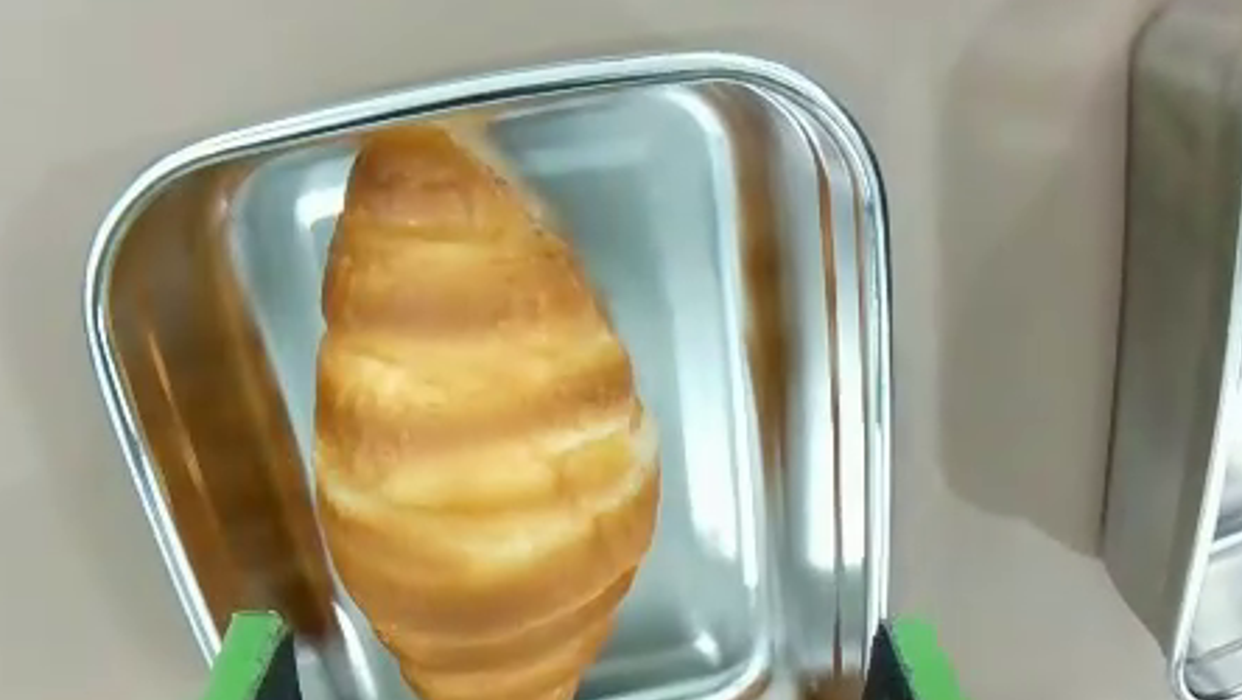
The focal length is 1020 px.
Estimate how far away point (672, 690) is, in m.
0.252
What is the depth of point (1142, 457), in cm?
22.7
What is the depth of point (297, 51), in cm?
18.8
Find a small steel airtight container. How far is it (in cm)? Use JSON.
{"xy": [499, 88], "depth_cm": 14.4}
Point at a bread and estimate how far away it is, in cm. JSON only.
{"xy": [488, 438], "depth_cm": 17.7}
